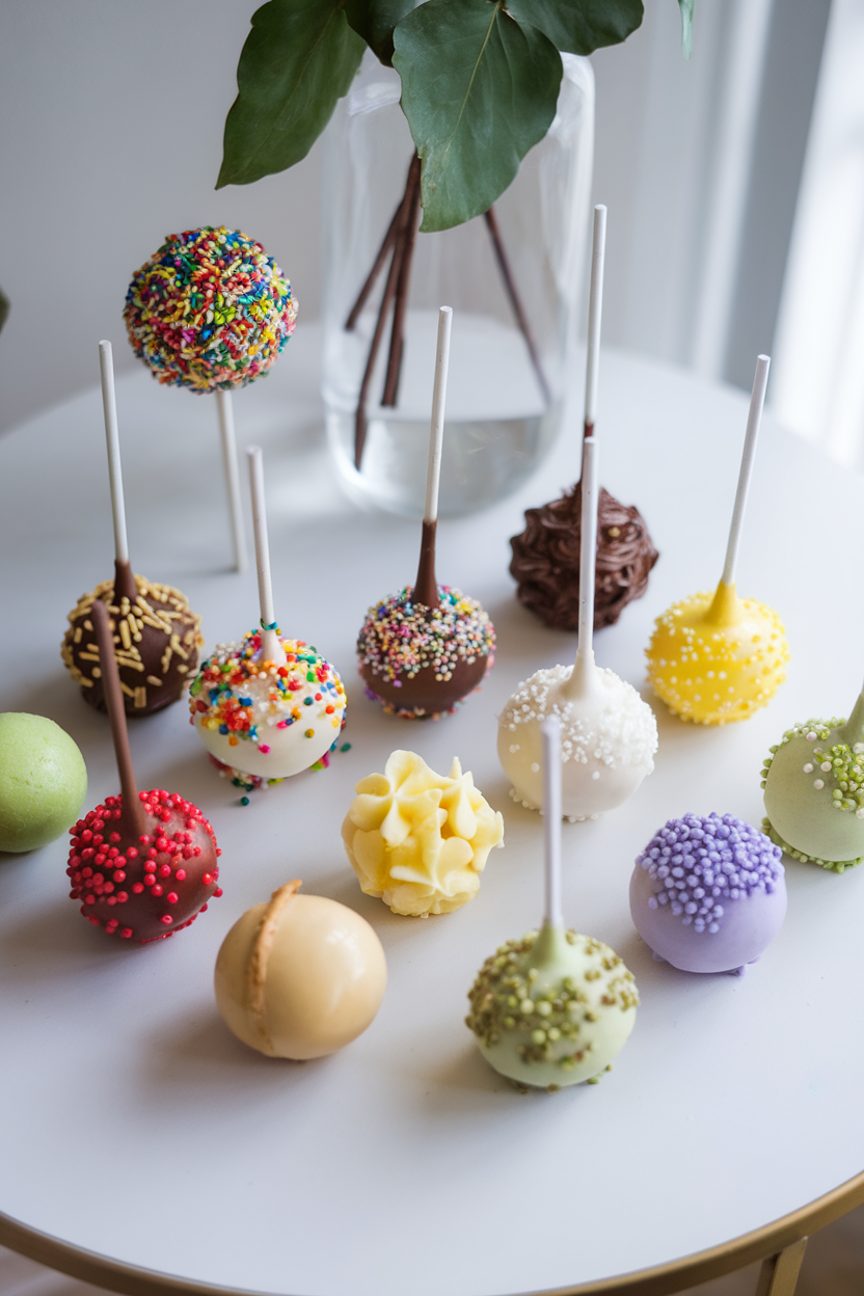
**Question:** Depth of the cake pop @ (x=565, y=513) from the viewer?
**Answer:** About 53.6 cm.

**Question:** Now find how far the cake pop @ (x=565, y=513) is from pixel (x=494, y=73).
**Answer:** Estimated: 12.9 cm.

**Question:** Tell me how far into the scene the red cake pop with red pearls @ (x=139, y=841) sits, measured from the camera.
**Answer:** About 43.3 cm.

